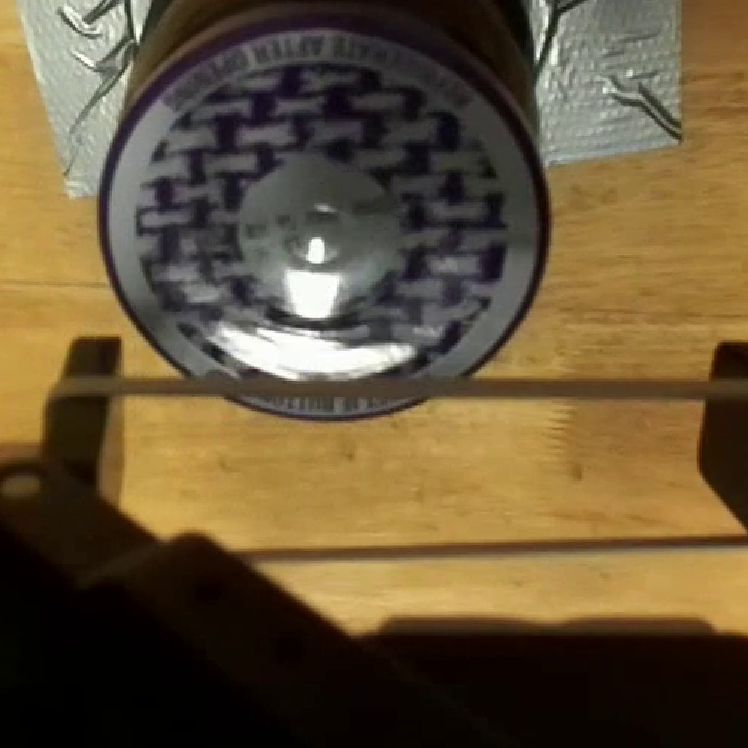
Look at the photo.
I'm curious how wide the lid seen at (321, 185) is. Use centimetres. 6.4
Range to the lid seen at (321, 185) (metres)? 0.160
